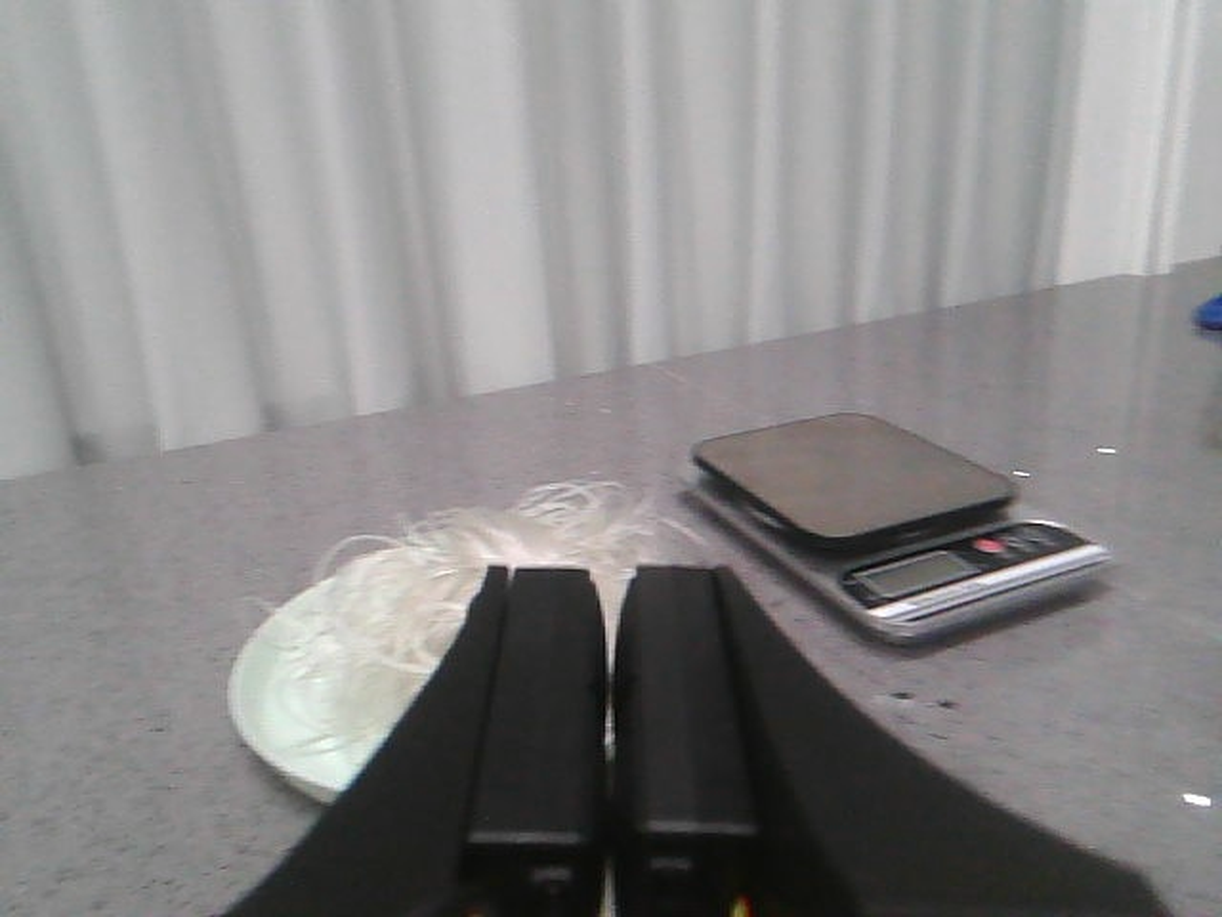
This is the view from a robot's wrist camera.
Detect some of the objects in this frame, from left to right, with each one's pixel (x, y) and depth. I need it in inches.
- white curtain: [220, 218], 27.0 in
- white plate: [264, 696], 15.2 in
- digital kitchen scale: [927, 585], 17.1 in

